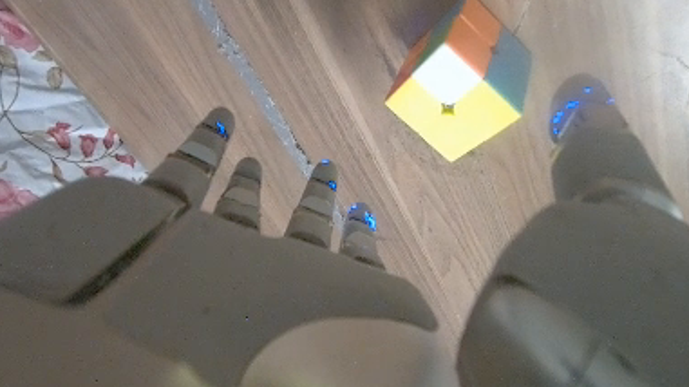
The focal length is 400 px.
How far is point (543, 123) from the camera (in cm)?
23.7
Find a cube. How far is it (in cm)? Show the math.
Location: (458, 91)
Endpoints: (416, 131), (513, 34)
Span in pixels = √((513 − 416)² + (131 − 34)²) = 137 px
Actual span ≈ 6.7 cm
Distance from the camera = focal length × actual span / span in pixels = 400 × 6.7 / 137 = 19.6 cm
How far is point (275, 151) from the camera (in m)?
0.367
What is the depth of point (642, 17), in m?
0.183
